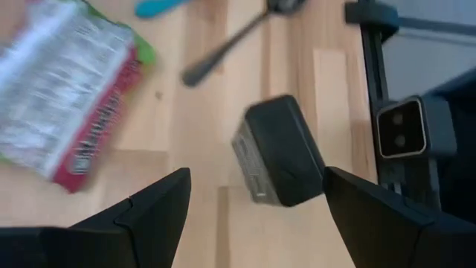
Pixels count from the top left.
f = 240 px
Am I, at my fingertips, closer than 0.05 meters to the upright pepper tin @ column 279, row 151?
yes

